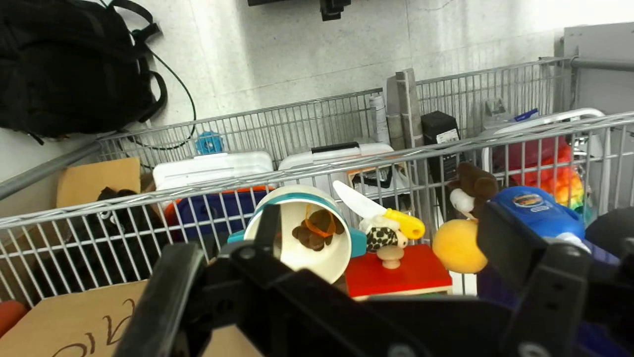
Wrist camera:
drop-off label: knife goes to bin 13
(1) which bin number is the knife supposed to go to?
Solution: bin 13
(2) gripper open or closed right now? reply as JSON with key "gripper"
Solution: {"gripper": "open"}
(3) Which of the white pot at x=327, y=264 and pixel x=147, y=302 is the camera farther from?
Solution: white pot at x=327, y=264
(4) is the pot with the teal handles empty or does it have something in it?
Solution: has something in it
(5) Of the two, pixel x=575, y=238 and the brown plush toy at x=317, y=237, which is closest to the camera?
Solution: pixel x=575, y=238
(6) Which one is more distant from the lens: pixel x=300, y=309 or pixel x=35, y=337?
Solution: pixel x=35, y=337
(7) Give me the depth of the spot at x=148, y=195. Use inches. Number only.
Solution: 18.5
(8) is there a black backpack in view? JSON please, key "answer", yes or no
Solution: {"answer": "yes"}
